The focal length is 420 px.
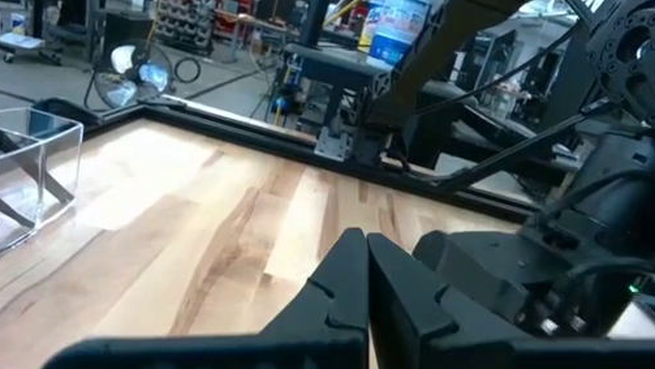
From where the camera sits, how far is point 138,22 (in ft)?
11.178

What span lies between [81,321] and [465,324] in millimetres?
284

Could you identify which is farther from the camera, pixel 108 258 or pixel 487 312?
pixel 108 258

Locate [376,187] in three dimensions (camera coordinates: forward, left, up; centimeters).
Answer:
(65.6, -7.7, -0.4)

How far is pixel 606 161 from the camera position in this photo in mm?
227

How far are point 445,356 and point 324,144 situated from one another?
24.84 inches

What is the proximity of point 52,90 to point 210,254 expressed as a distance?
3226mm

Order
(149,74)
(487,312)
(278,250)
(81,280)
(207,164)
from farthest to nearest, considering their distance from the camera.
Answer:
(149,74) → (207,164) → (278,250) → (81,280) → (487,312)

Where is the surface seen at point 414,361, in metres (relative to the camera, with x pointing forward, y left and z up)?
(0.066, -0.014, -0.028)

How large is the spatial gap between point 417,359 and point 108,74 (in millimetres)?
3481

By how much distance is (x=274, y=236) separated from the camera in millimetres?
437

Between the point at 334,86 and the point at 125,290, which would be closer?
the point at 125,290

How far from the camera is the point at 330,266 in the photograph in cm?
8.3

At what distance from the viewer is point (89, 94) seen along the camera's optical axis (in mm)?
3018

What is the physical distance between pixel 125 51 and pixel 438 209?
2911 millimetres

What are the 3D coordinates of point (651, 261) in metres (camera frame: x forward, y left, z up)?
(0.208, -0.163, -0.039)

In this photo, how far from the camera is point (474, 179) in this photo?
659 millimetres

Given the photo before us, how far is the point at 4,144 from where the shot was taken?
331mm

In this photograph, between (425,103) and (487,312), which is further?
(425,103)

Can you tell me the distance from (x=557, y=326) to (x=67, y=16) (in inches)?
182.18

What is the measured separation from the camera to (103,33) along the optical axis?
3400mm

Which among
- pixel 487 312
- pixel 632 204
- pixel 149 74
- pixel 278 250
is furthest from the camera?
pixel 149 74

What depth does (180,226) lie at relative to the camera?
405mm
